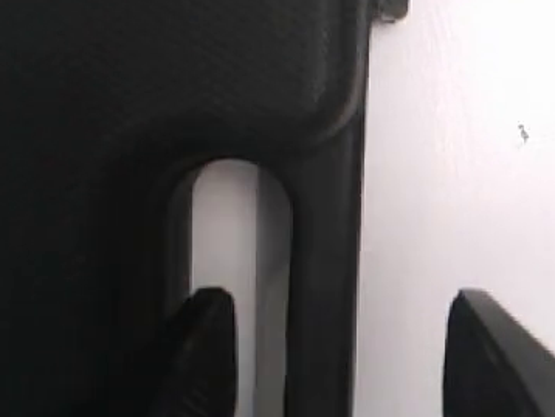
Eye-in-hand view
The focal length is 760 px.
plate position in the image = can't see any plate
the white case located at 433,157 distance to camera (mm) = not in view
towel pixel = not in view
